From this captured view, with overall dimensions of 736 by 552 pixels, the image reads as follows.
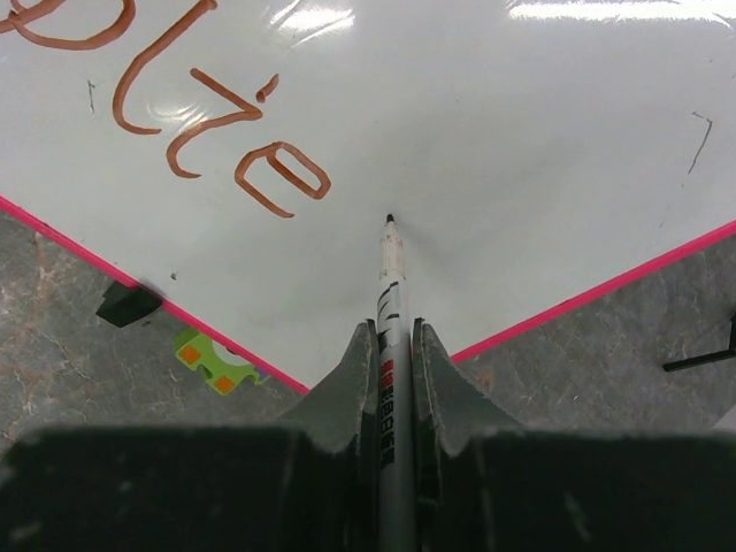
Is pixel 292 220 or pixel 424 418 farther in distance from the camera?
pixel 292 220

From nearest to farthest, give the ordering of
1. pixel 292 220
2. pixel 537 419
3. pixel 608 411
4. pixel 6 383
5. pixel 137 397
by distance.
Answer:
pixel 292 220 < pixel 6 383 < pixel 137 397 < pixel 537 419 < pixel 608 411

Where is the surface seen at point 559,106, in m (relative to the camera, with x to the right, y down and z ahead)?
(0.059, -0.053, 0.149)

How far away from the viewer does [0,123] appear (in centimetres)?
17.5

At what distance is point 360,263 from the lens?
0.204 m

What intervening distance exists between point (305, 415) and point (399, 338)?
47 millimetres

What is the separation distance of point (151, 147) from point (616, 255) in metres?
0.176

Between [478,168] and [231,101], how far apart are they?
0.273 ft

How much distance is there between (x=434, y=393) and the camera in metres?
0.088

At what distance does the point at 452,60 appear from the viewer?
14.4 cm

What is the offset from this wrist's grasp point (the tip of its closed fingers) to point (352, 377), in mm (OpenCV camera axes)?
(-13, 3, -52)

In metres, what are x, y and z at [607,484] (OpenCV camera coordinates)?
(0.016, 0.014, 0.031)

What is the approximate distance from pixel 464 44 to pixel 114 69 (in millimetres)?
106

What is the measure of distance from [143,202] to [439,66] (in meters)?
0.121

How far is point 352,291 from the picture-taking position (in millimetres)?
216

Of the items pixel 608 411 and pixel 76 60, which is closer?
pixel 76 60

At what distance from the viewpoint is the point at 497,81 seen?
146mm

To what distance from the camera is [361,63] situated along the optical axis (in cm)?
14.8

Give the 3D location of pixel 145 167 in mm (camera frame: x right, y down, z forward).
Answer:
(-78, -38, 181)

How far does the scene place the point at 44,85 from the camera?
16.4 centimetres

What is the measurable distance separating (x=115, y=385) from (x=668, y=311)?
0.440 meters

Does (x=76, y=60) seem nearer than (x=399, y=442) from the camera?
No

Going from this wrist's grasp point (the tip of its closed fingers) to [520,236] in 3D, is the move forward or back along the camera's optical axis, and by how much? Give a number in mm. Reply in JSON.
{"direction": "forward", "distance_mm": 37}

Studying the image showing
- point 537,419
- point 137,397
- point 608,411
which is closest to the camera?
point 137,397

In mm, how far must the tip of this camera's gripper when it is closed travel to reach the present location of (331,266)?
66

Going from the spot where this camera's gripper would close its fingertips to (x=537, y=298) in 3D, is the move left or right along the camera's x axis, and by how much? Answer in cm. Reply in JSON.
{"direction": "right", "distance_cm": 6.3}

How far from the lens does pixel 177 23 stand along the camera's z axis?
146 mm
